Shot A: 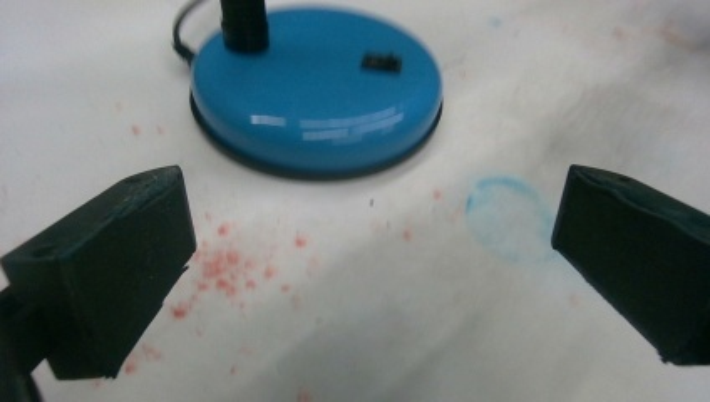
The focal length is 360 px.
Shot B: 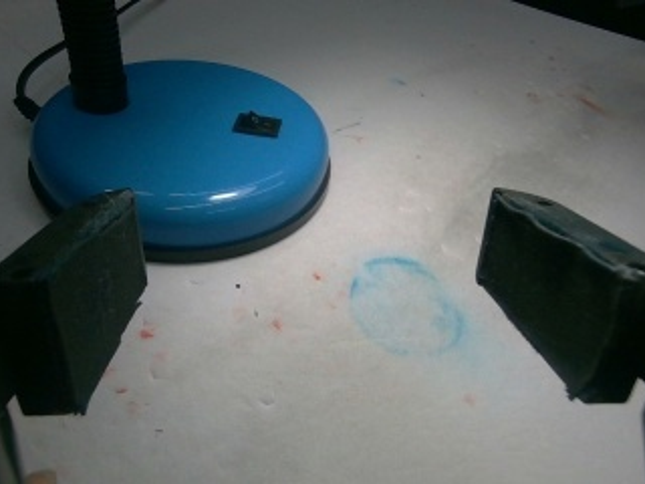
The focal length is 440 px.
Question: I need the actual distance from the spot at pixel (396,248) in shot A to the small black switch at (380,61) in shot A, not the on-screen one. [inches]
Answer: Roughly 4.2 inches

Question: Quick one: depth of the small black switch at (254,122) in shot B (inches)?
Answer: Roughly 8.1 inches

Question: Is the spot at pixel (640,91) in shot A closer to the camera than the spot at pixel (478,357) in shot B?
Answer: No

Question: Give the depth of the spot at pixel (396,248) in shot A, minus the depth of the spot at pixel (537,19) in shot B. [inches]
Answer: -13.9 inches

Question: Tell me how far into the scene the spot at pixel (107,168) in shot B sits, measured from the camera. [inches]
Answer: Roughly 6.7 inches

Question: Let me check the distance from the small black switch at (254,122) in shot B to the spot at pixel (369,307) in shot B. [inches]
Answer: Roughly 4.0 inches

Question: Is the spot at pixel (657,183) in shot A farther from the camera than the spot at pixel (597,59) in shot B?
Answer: No

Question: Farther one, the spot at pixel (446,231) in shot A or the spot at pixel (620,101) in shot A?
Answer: The spot at pixel (620,101) in shot A

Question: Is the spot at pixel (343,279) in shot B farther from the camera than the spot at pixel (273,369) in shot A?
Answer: Yes

